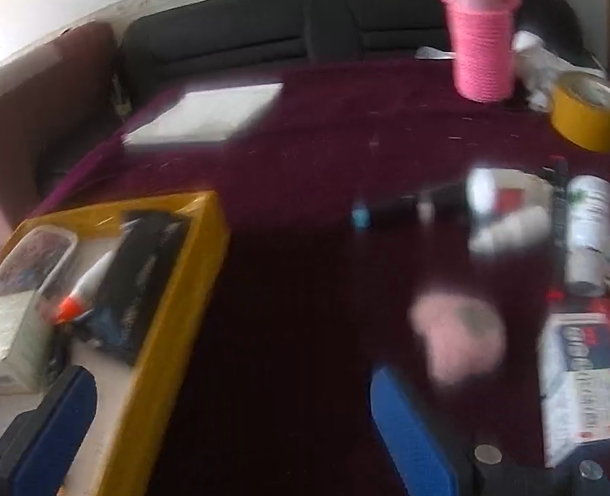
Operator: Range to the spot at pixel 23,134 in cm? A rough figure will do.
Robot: 117 cm
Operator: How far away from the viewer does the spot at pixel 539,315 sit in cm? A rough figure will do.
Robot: 23 cm
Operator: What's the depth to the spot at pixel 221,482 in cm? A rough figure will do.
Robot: 18 cm
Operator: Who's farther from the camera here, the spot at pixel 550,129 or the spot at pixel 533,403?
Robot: The spot at pixel 550,129
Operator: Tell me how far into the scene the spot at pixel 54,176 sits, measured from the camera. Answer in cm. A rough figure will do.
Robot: 114 cm
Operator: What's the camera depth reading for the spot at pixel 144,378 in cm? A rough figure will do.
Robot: 19 cm
